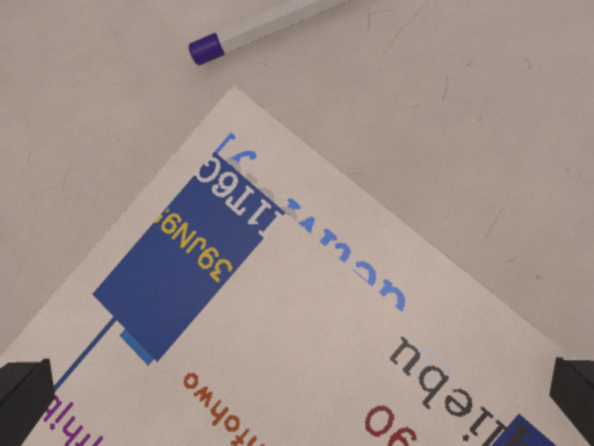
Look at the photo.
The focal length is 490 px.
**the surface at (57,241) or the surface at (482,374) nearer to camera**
The surface at (482,374).

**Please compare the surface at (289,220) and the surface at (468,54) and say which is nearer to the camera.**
The surface at (289,220).

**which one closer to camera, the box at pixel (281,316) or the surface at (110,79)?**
The box at pixel (281,316).

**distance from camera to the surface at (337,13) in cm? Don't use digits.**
Twenty-two centimetres.

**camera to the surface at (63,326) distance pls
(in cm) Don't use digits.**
Fourteen centimetres.

